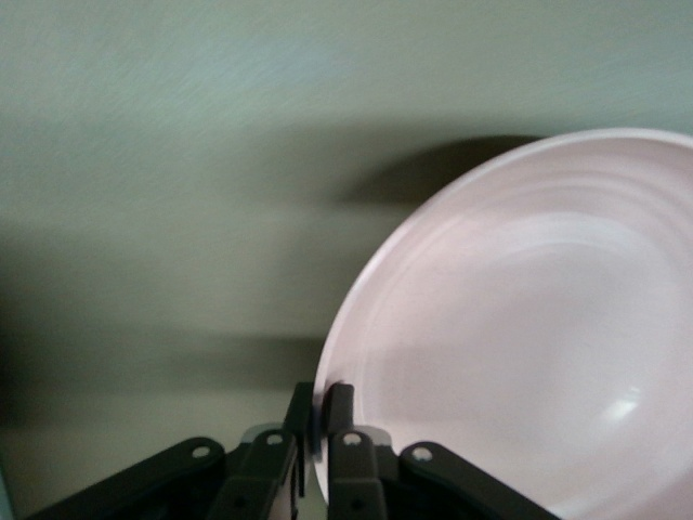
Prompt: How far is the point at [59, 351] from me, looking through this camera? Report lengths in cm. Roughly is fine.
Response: 19 centimeters

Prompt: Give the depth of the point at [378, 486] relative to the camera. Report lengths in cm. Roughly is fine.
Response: 9 centimeters

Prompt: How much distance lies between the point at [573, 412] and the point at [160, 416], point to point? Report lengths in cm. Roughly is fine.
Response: 19 centimeters

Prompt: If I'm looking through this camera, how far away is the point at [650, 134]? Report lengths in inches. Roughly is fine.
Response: 5 inches

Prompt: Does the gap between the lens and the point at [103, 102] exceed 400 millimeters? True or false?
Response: false

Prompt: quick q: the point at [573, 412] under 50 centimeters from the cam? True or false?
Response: true

